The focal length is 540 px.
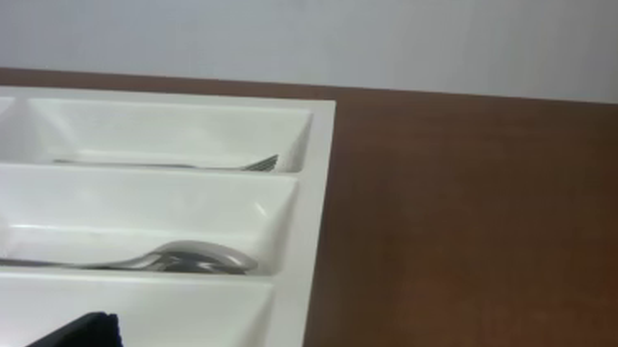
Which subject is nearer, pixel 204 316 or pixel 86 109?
pixel 204 316

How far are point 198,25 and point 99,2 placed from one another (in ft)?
0.36

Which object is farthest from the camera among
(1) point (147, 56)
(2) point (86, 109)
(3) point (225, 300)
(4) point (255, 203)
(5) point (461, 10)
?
(1) point (147, 56)

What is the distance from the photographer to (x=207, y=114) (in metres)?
0.46

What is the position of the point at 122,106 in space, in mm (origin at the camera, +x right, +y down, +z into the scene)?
(-155, -58, 467)

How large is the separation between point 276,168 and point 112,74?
30.9cm

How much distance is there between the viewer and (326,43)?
1.983 ft

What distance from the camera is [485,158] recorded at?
0.48m

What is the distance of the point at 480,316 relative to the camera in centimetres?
32.2

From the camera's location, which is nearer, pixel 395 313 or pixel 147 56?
pixel 395 313

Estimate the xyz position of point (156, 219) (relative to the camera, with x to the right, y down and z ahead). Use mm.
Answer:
(-106, 32, 396)

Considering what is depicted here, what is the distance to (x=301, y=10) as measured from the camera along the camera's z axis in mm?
589

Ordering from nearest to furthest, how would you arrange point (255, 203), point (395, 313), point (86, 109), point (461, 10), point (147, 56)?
point (395, 313)
point (255, 203)
point (86, 109)
point (461, 10)
point (147, 56)

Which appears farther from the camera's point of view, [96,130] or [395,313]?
[96,130]

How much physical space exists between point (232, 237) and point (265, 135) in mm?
107

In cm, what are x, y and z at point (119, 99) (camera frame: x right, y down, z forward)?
(-16.0, -6.4, 47.2)

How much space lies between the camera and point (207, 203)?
0.39 meters

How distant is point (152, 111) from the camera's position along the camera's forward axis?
1.530 feet

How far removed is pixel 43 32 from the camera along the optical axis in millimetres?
642

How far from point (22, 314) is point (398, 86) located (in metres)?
0.44

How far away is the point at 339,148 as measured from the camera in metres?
0.50

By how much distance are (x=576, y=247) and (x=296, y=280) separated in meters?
0.22
